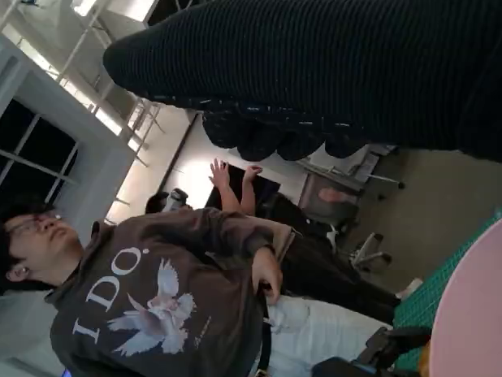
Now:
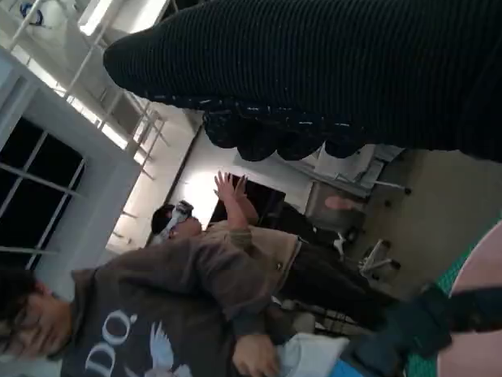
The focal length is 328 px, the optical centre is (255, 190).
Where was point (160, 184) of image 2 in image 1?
[154, 171]
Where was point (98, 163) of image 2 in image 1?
[92, 149]
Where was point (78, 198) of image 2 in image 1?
[70, 183]
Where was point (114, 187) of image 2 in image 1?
[107, 173]
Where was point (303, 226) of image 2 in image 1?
[297, 217]
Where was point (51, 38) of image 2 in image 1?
[44, 18]
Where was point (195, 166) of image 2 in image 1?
[190, 154]
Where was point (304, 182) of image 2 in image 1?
[299, 173]
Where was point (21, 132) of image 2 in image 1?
[12, 114]
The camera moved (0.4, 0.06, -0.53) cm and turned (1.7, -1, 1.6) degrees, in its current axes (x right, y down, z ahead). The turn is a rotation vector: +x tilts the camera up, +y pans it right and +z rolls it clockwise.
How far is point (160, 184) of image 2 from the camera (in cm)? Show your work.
In image 1: (154, 171)
Lens distortion: small
Without the rotation = (154, 171) rotated by (-1.7, 1, -1.6) degrees = (160, 184)
Parallax in x = 160 - 160 = 0 px, too small to triangulate
Estimated depth ~ 457.5 cm
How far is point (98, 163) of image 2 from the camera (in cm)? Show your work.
In image 1: (92, 149)
Lens distortion: small
Without the rotation = (92, 149) rotated by (-1.7, 1, -1.6) degrees = (99, 164)
Parallax in x = 99 - 98 = 1 px, too small to triangulate
Estimated depth ~ 339.7 cm
